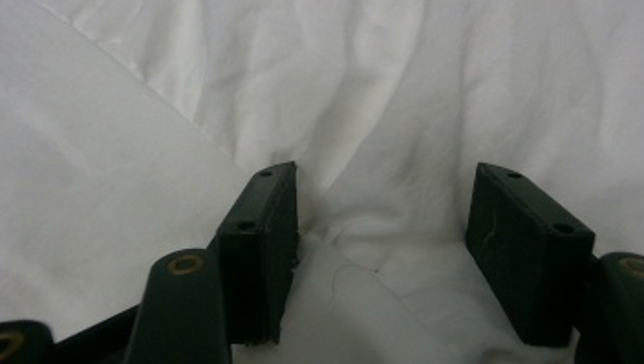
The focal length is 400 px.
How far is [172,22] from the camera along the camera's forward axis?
0.180m

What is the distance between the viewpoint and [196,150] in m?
0.162

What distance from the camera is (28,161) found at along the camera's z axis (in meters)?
0.174

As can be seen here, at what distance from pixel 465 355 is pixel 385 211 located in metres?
0.048

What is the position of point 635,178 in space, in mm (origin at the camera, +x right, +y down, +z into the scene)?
(84, -1, 101)

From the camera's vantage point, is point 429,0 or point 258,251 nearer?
point 258,251

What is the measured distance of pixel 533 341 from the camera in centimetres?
7.5

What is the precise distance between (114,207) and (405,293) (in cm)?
11.7

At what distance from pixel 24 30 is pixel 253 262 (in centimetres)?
20.7

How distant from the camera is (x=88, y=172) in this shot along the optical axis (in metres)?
0.168

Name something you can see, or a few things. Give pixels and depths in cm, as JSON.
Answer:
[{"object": "white garment", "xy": [388, 125], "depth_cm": 12.9}]

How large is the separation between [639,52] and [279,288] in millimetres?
133

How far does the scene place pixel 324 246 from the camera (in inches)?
4.82

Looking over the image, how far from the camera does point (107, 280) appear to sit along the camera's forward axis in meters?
0.140

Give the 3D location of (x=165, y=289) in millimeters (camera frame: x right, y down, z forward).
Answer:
(-25, 17, 65)

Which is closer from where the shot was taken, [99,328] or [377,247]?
[99,328]

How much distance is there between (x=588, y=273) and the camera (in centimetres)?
6.9

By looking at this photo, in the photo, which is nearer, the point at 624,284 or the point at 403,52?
the point at 624,284
